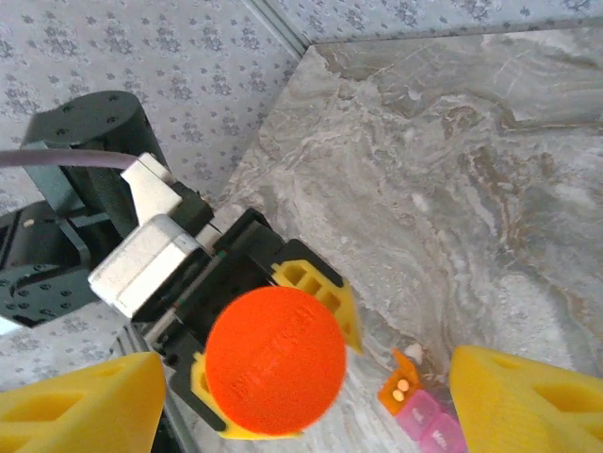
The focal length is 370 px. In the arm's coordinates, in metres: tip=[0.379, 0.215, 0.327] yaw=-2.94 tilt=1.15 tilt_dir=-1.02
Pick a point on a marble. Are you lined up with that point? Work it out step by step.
Marble: pixel (434, 164)
Going straight down, the gripper lands at: (538, 434)
Gap right in the image: about -0.017 m
Gap up in the image: about 0.301 m
Image right, in the arm's axes = (cos(yaw), sin(yaw)) = (cos(-2.94), sin(-2.94)) = (-0.980, -0.200)
Image up, in the arm's axes = (-sin(yaw), cos(yaw)) = (0.200, -0.980)
Move = gap right * image right + gap up * image up = -0.017 * (-0.980, -0.200) + 0.301 * (0.200, -0.980) = (0.077, -0.292) m
Target = tip + move = (0.379, 0.215) + (0.077, -0.292) = (0.456, -0.077) m
Distance to move = sqrt(0.077^2 + (-0.292)^2) = 0.302 m
Lined up (within 0.02 m)? 0.302 >= 0.02, so no
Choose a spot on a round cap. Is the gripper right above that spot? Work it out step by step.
Round cap: pixel (275, 348)
Going straight down, the gripper lands at: (538, 434)
Gap right in the image: about -0.028 m
Gap up in the image: about 0.014 m
Image right, in the arm's axes = (cos(yaw), sin(yaw)) = (cos(-2.94), sin(-2.94)) = (-0.980, -0.200)
Image up, in the arm's axes = (-sin(yaw), cos(yaw)) = (0.200, -0.980)
Move = gap right * image right + gap up * image up = -0.028 * (-0.980, -0.200) + 0.014 * (0.200, -0.980) = (0.030, -0.008) m
Target = tip + move = (0.379, 0.215) + (0.030, -0.008) = (0.409, 0.207) m
Distance to move = sqrt(0.030^2 + (-0.008)^2) = 0.031 m
Lined up (within 0.02 m)? 0.031 >= 0.02, so no
